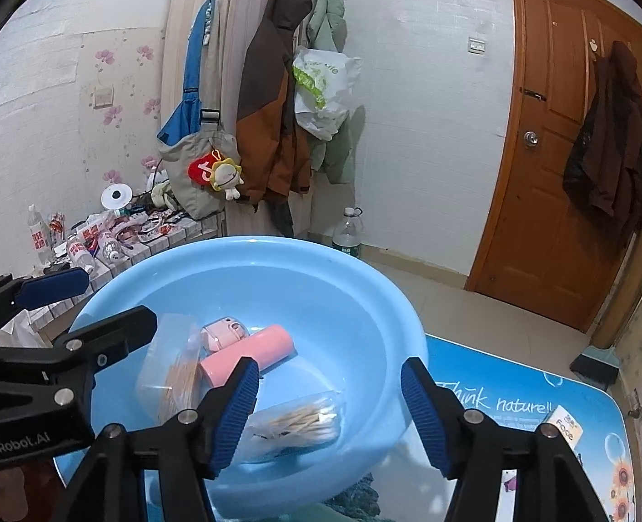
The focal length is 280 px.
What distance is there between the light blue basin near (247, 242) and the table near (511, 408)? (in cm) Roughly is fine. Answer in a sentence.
From the light blue basin near (247, 242) to the table near (511, 408) it is 32 cm.
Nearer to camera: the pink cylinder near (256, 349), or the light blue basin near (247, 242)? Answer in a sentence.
Between the pink cylinder near (256, 349) and the light blue basin near (247, 242), the one more in the foreground is the pink cylinder.
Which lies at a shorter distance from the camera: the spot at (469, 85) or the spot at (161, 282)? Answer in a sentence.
Of the spot at (469, 85) and the spot at (161, 282), the lower depth value goes to the spot at (161, 282).
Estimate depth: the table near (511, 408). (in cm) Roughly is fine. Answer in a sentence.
Seen from the camera, the table near (511, 408) lies at a depth of 20 cm.
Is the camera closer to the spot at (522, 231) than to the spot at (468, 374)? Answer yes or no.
No.
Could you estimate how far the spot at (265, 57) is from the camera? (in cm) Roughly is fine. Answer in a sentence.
The z-distance from the camera to the spot at (265, 57) is 73 cm.
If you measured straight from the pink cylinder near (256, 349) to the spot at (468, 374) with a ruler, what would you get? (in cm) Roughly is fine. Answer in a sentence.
The distance separating the pink cylinder near (256, 349) and the spot at (468, 374) is roughly 22 cm.
